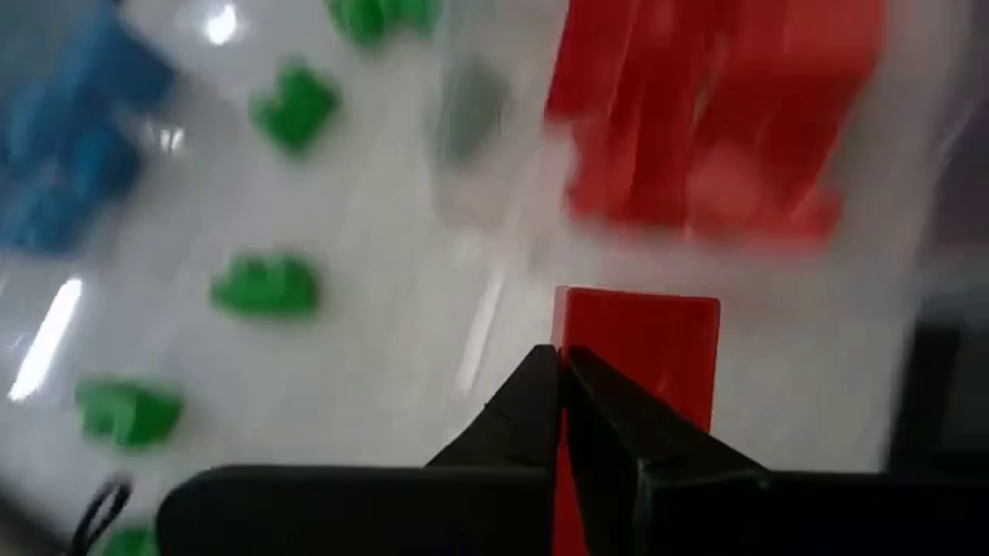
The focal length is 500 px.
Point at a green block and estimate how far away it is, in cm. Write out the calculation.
Pixel: (294, 113)
Endpoints: (270, 137), (318, 79)
Apparent span = √((318 - 270)² + (137 - 79)²) = 75 px
True span ≈ 5.6 cm
Distance from the camera = focal length × true span / apparent span = 500 × 5.6 / 75 = 37.3 cm
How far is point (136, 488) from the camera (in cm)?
36.3
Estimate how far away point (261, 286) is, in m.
0.330
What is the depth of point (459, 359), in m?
0.309
